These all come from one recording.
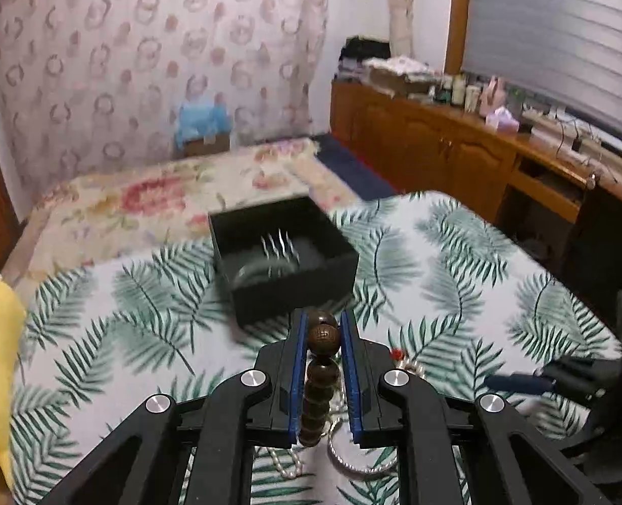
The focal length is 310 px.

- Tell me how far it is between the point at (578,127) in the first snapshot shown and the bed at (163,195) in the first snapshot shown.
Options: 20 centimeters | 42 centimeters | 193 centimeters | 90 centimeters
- 193 centimeters
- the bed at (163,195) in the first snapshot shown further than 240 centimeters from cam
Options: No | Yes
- No
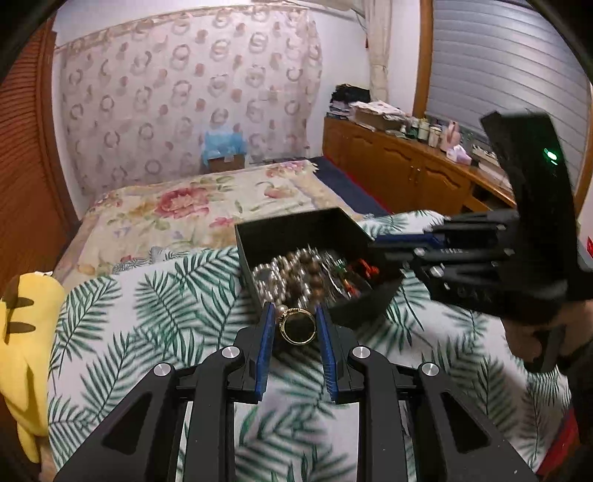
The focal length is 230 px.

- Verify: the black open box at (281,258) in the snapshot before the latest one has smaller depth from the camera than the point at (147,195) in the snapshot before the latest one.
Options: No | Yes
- Yes
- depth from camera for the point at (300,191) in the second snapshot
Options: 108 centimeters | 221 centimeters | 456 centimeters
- 108 centimeters
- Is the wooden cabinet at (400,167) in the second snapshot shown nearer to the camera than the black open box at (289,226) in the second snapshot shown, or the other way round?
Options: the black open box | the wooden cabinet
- the black open box
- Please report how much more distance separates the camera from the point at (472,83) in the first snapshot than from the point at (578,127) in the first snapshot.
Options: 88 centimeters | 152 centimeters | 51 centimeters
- 51 centimeters
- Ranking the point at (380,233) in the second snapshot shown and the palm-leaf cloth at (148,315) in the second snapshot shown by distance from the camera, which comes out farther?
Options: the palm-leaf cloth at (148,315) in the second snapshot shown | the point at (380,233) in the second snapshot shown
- the point at (380,233) in the second snapshot shown
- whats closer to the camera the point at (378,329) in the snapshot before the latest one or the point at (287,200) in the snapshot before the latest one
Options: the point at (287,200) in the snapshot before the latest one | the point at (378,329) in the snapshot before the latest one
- the point at (378,329) in the snapshot before the latest one
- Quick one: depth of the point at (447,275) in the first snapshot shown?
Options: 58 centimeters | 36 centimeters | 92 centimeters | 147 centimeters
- 36 centimeters
